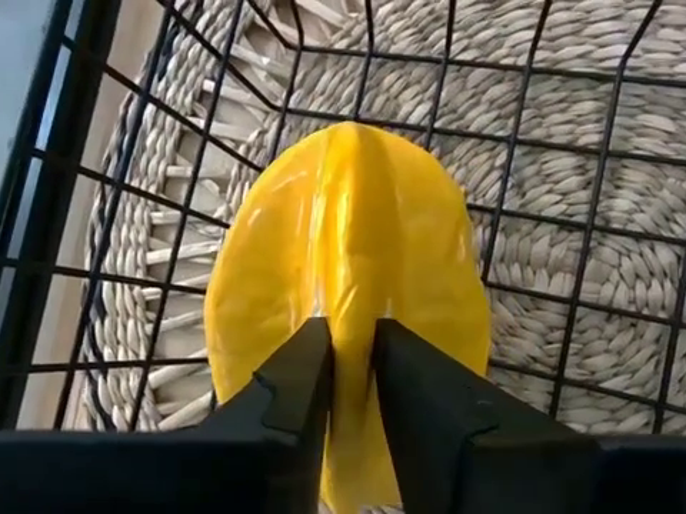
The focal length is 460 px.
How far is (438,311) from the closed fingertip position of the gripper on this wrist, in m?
0.02

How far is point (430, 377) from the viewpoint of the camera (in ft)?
0.24

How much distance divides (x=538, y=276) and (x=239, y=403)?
12.3cm

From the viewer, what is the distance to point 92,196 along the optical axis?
0.651 feet

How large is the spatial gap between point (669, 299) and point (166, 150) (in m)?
0.19

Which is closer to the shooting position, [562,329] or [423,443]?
[423,443]

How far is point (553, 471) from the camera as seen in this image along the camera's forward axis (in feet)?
0.13

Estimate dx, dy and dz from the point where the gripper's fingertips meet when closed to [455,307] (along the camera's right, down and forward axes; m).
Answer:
(0.023, -0.008, 0.003)

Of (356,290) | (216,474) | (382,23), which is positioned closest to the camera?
(216,474)

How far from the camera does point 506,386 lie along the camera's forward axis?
0.16 m

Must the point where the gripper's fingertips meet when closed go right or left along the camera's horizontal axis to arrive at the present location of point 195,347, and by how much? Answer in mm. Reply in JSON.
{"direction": "left", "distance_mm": 62}

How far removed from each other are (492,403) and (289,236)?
64 millimetres

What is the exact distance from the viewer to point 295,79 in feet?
0.60

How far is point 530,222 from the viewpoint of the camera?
0.16 metres

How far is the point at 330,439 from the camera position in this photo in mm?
96

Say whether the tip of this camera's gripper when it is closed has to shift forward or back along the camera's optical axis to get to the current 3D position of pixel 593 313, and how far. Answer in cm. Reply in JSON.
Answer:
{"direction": "forward", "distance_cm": 4.3}

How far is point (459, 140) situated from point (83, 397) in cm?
18.3

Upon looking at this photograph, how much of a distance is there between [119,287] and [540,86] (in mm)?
179

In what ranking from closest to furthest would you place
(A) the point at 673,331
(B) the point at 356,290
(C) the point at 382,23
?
(B) the point at 356,290 < (A) the point at 673,331 < (C) the point at 382,23

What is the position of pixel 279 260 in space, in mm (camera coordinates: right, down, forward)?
(-16, 1, 114)

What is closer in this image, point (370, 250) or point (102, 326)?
point (370, 250)

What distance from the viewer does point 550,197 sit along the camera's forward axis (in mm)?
160

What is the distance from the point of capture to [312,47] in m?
0.18

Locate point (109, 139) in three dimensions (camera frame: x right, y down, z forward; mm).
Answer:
(-104, -53, 200)

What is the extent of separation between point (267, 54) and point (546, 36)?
10.4 cm

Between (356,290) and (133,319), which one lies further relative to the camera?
(133,319)

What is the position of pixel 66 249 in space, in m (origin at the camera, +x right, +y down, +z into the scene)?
(-0.123, -0.003, 0.197)
